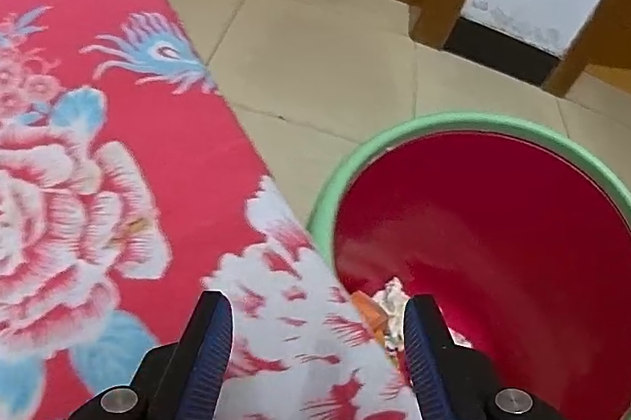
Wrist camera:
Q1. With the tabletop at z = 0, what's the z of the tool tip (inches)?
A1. 2.3 inches.

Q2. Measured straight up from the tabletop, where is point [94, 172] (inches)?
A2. 0.0 inches.

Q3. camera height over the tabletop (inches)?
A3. 7.0 inches.

